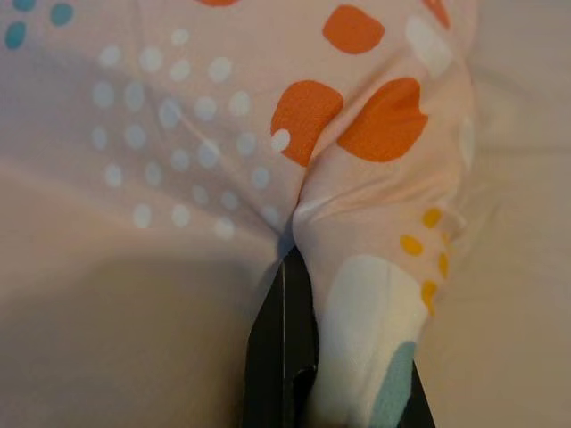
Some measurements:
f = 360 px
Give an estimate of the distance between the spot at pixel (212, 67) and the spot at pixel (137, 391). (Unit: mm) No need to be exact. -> Approximately 77 mm
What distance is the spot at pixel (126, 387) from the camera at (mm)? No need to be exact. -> Approximately 78 mm
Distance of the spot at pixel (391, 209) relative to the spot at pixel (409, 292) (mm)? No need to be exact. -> Approximately 22 mm
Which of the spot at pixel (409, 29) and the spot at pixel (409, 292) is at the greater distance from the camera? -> The spot at pixel (409, 29)
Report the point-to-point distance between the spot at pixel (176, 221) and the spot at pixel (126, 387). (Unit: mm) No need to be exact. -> Approximately 41 mm
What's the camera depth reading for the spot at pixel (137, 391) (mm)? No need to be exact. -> Approximately 78 mm
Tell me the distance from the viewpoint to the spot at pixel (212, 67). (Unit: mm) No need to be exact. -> Approximately 90 mm
